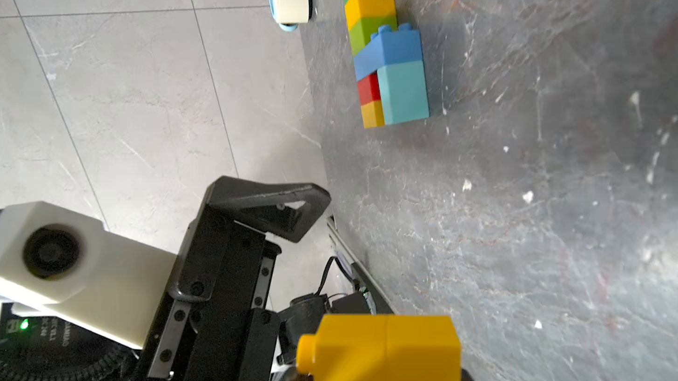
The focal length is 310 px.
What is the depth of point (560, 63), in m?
0.137
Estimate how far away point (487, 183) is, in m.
0.199
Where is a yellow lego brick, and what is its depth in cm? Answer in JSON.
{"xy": [369, 2], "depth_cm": 24.3}
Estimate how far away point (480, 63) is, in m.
0.180
